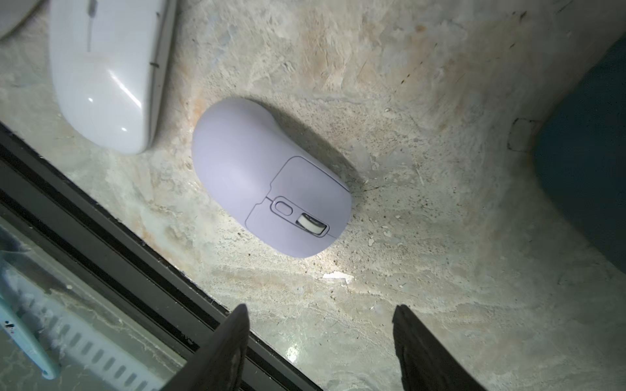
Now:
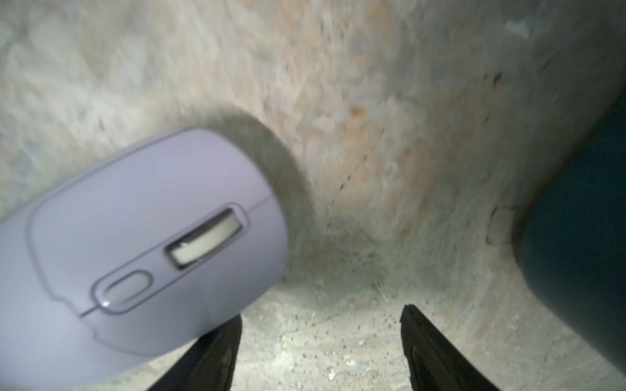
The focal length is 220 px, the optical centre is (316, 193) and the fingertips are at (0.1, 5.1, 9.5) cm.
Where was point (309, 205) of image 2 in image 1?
[378, 92]
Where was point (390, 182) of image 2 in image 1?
[436, 83]
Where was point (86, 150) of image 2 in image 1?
[258, 34]
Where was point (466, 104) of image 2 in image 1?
[498, 32]
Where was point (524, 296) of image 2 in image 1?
[539, 207]
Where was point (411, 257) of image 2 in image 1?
[445, 148]
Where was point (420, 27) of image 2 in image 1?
out of view
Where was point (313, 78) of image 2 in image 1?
[395, 4]
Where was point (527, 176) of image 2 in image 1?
[544, 95]
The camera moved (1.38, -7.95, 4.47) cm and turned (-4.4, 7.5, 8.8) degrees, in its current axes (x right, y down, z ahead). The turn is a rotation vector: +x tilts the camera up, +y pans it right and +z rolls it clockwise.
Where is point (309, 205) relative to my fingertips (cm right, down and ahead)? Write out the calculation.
Match in image 1: (378, 92)
Lens distortion: small
Corrected for the turn = (378, 92) rotated by (4.4, -7.5, -8.8) degrees = (332, 67)
Shift in y = 67 − 205 = -138 px
Pixels from centre = 67 − 193 = -126 px
Depth = (focal length × move down − pixels from centre × move ahead) / shift = (220 × (-7.95) − (-126) × 4.47) / (-138) = (-1749 − (-563.22)) / (-138) = -1185.78 / (-138) = 8.6 cm
Right of the camera = (x − centre x) × depth / focal length = (309 − 316) × 8.6 / 220 = -0.3 cm
Down from the camera = (y − centre y) × depth / focal length = (205 − 193) × 8.6 / 220 = 0.5 cm
From the fingertips = (right, down, depth) − fingertips = (-0.3, 0.5, 8.6) − (0.1, 5.1, 9.5) = (-0.4, -4.6, -0.9) cm
Between the fingers? no
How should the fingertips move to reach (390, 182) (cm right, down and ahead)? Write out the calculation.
Match in image 1: (436, 83)
Lens distortion: small, but non-square pixels can throw off triangulation
Depth by eye ≈ 9.5 cm
Right of the camera = (x − centre x) × depth / focal length = (390 − 316) × 9.5 / 220 = 3.2 cm
Down from the camera = (y − centre y) × depth / focal length = (182 − 193) × 9.5 / 220 = -0.5 cm
From the fingertips = (right, down, depth) − fingertips = (3.2, -0.5, 9.5) − (0.1, 5.1, 9.5) = (3.1, -5.6, 0.0) cm
Between the fingers? no
